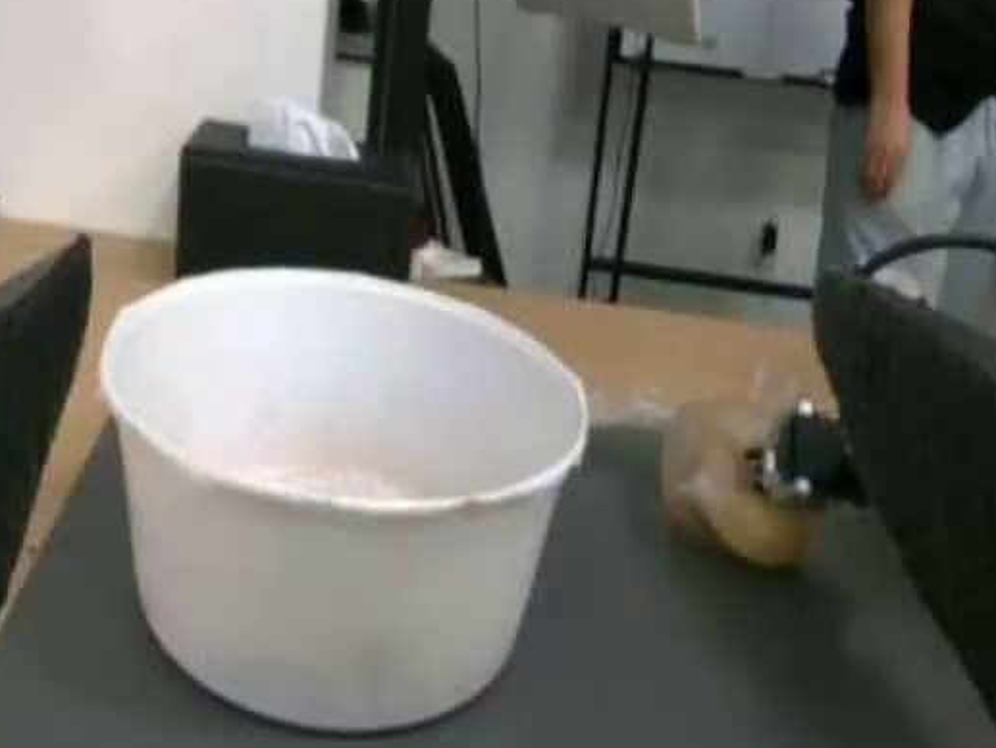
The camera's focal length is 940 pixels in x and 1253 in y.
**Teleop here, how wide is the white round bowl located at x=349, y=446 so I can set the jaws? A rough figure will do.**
18 cm

